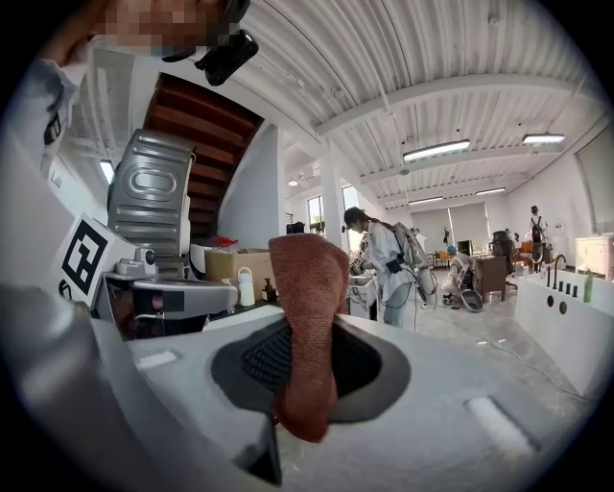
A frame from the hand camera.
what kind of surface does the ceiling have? ridged, corrugated panels
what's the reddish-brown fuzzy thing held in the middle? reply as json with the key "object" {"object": "cloth"}
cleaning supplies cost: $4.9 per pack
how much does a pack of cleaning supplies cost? $4.9 per pack
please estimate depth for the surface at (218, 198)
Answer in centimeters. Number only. 205
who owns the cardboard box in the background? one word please unknown
